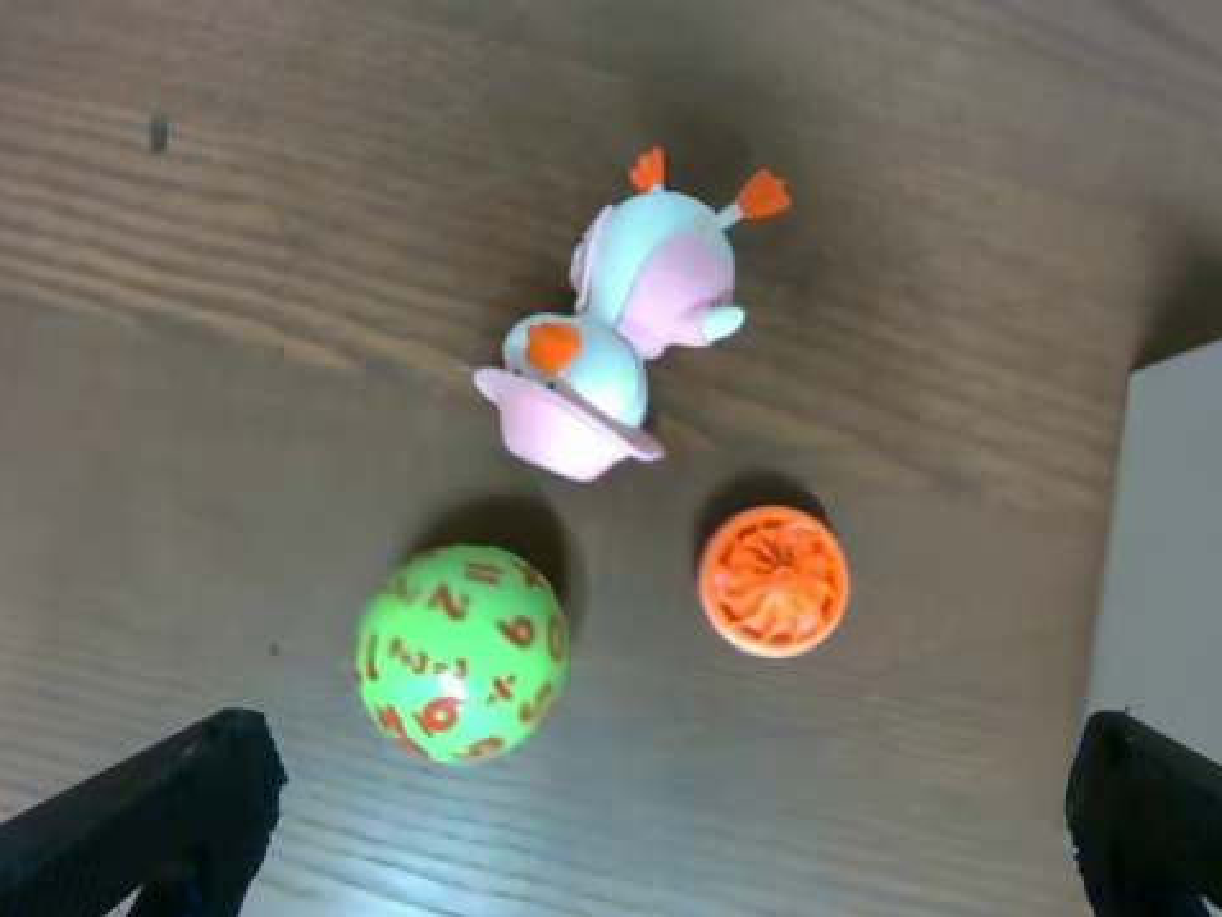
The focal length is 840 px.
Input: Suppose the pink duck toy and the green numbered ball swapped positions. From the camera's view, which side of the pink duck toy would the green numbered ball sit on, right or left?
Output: right
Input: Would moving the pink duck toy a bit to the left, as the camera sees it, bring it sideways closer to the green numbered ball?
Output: yes
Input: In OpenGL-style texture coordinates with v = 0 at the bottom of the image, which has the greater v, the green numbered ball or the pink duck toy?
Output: the pink duck toy
